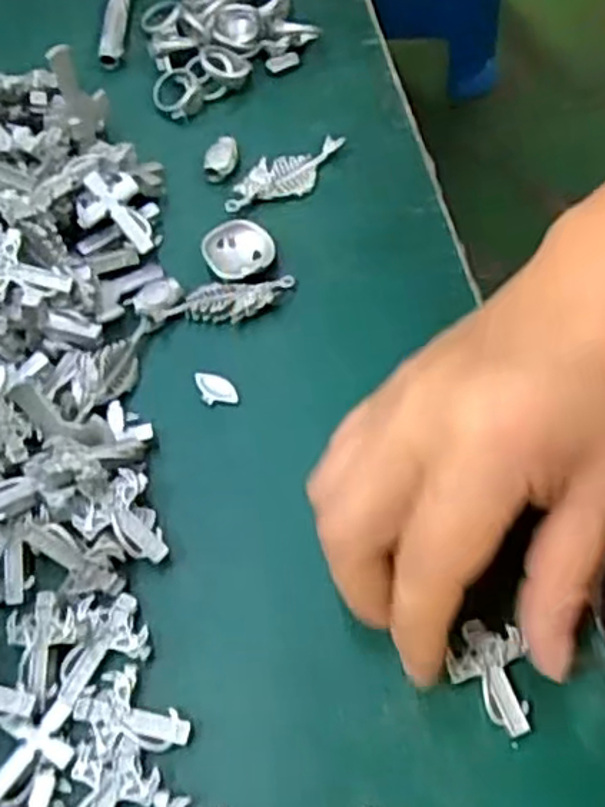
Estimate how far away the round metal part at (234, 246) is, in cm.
33.9
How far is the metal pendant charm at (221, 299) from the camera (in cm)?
32.9
